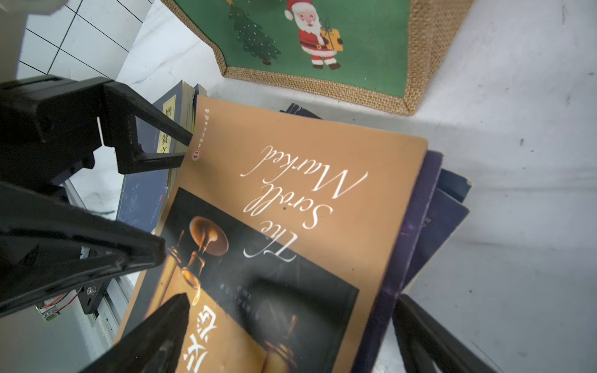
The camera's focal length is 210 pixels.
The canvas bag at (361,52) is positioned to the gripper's right.
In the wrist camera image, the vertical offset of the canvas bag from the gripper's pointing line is 10.2 centimeters up.
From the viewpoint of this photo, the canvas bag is 15.6 centimeters away.
